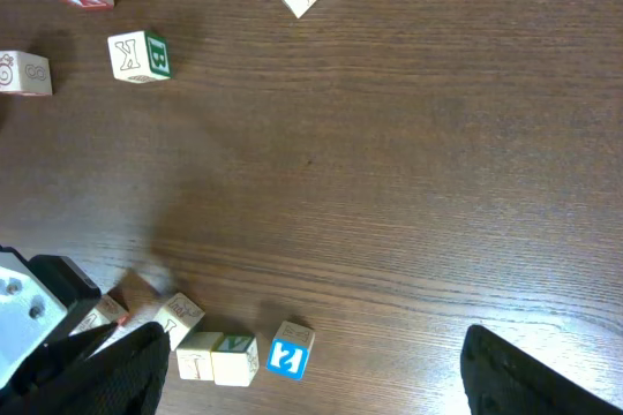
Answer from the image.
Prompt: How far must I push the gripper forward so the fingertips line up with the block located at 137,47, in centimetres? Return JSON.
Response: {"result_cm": 22.5}

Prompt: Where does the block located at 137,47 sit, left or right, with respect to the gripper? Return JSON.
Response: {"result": "left"}

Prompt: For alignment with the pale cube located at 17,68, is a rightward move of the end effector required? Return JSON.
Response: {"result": false}

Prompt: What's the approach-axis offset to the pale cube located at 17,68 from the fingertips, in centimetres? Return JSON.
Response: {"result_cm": 23.9}

